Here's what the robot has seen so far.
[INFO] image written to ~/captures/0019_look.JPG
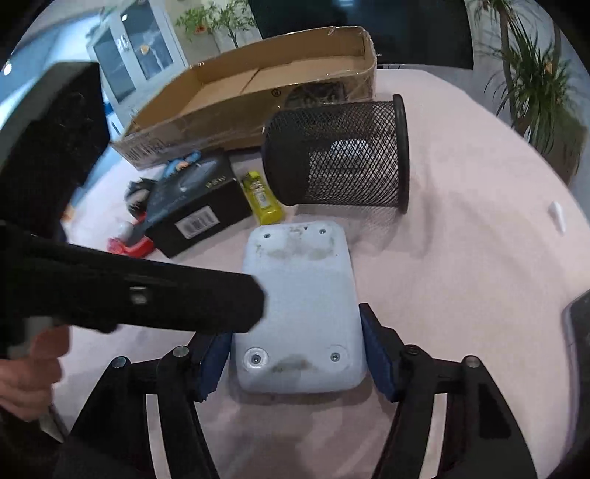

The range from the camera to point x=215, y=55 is 0.361 meters.
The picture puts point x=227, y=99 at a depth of 0.178 meters.
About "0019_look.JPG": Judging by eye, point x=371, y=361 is 0.088 meters from the camera.
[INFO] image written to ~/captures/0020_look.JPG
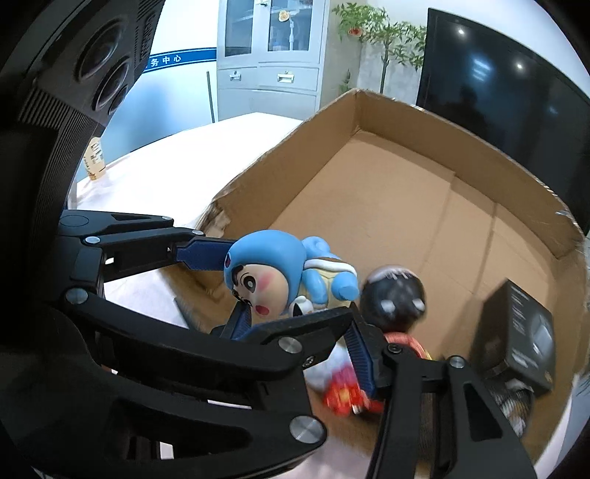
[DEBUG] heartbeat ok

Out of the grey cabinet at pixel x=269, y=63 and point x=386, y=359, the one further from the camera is the grey cabinet at pixel x=269, y=63.
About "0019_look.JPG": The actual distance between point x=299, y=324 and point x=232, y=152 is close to 0.260 meters.
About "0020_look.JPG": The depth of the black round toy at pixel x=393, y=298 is 0.150 meters.
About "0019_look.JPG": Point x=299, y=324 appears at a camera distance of 0.103 meters.
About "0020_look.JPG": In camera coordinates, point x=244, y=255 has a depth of 0.119 meters.
